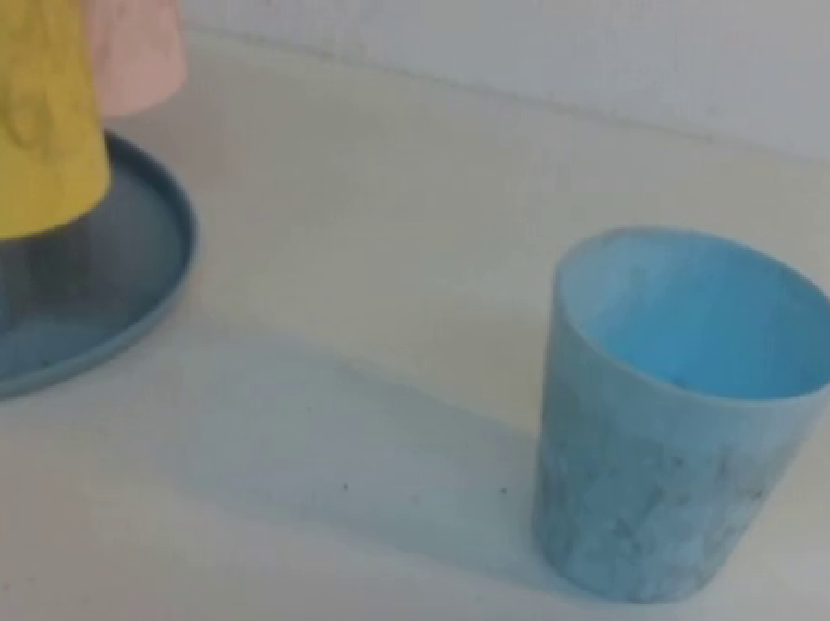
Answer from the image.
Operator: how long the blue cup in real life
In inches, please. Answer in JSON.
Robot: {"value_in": 4.1}
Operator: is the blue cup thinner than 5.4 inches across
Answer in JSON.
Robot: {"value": true}
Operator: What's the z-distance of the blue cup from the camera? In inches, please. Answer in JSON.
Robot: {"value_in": 10.2}
